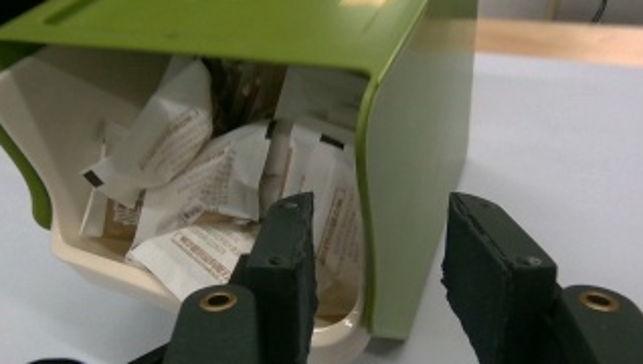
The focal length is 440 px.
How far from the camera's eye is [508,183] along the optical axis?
0.23 metres

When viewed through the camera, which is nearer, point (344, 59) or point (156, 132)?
point (344, 59)

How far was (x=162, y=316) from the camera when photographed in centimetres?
21.6

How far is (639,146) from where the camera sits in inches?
9.12

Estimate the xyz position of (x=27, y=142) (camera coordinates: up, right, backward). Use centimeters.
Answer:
(1.4, -10.3, -16.0)

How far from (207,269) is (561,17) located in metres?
1.82

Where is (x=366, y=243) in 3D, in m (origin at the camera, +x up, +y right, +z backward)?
(-0.015, 0.011, -0.106)

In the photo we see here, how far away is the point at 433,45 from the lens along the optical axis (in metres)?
0.13

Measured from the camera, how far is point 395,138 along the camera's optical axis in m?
0.11

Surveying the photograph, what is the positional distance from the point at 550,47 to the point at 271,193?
29.5cm

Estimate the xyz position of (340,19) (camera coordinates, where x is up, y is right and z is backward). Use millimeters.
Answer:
(43, 5, -117)

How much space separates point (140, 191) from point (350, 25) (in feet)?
0.33

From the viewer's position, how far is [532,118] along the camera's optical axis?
0.864ft

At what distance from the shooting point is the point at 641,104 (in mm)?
254

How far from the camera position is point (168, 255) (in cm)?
14.6

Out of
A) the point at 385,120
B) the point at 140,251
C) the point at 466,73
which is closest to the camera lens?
the point at 385,120

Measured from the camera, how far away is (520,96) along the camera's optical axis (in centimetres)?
28.0

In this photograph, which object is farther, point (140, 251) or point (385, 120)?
point (140, 251)

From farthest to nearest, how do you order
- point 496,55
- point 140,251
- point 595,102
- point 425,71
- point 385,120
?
point 496,55 > point 595,102 > point 140,251 > point 425,71 > point 385,120

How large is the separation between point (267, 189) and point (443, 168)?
75 millimetres

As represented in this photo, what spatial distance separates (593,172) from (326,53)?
0.19 metres

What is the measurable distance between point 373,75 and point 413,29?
23 mm

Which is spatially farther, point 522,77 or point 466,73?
point 522,77
